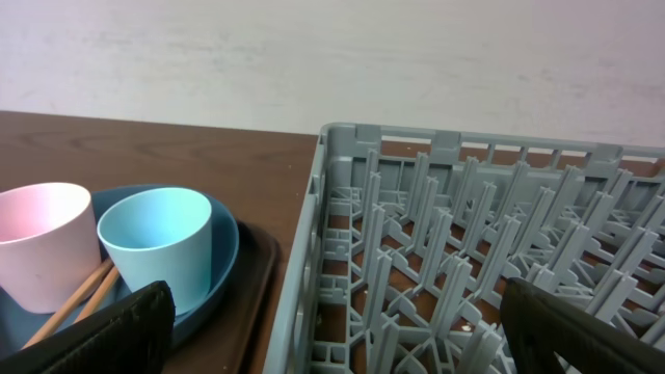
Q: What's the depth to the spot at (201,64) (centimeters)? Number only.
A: 56.9
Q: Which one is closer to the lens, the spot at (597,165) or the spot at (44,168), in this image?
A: spot at (597,165)
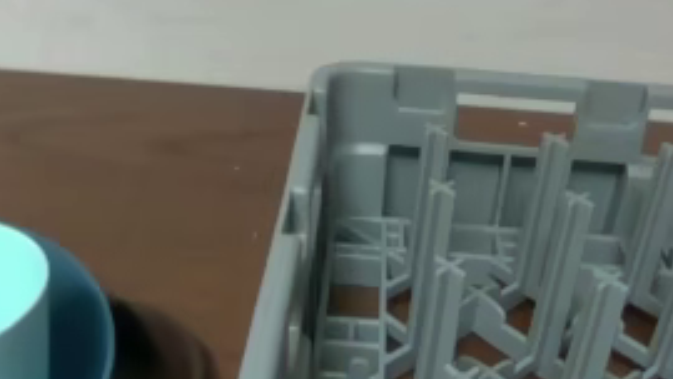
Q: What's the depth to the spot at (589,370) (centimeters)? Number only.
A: 29.2
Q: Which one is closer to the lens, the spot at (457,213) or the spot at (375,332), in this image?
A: spot at (375,332)
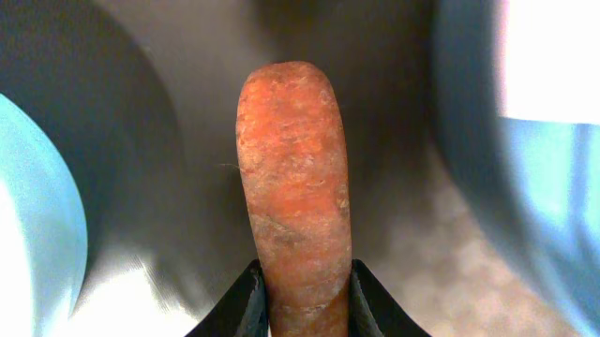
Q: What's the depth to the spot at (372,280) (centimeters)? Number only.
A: 7.9
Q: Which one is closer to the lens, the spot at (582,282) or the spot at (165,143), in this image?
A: spot at (165,143)
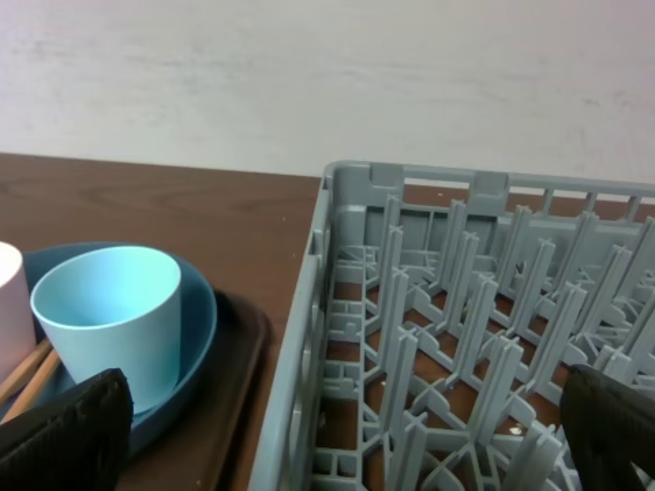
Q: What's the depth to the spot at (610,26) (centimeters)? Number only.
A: 49.5
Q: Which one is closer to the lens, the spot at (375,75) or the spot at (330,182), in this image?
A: spot at (330,182)
